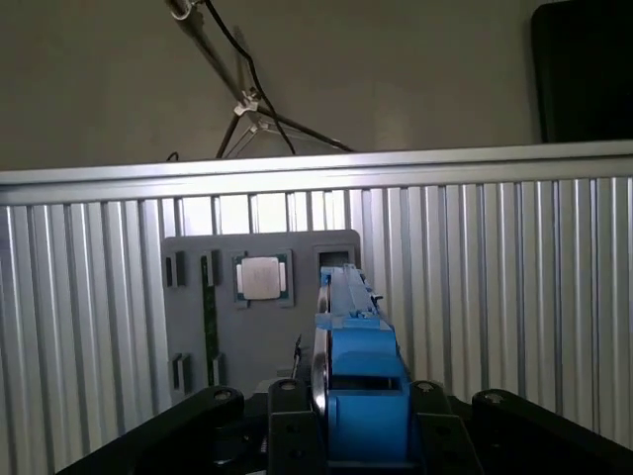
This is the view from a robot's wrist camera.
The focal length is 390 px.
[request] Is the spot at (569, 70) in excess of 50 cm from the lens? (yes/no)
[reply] Yes.
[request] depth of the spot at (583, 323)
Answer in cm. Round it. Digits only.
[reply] 41
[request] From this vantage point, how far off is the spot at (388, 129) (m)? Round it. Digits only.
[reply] 1.19
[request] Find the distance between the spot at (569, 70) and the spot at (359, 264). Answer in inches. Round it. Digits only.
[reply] 44
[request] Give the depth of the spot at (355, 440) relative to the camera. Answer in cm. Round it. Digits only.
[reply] 9
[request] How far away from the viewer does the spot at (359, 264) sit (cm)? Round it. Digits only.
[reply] 40
